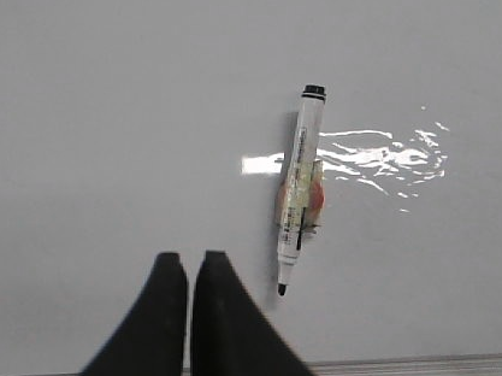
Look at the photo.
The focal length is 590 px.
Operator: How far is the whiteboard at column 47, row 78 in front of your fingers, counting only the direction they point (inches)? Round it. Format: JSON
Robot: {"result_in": 12}
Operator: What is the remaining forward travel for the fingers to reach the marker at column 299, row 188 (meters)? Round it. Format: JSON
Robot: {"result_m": 0.24}
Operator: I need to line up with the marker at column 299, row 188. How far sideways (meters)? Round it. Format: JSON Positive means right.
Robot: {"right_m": 0.07}
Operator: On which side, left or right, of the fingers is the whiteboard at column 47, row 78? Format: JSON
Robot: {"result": "left"}
